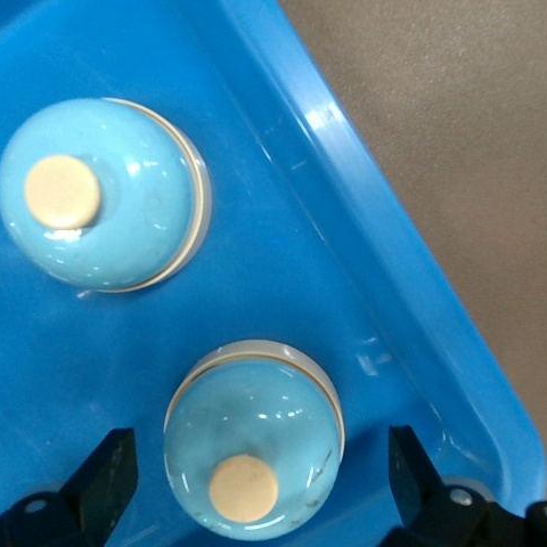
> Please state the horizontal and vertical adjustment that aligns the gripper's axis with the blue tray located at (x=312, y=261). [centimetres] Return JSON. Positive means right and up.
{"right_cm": 1.9, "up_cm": 6.5}
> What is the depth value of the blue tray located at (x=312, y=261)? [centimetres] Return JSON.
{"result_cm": 15.9}
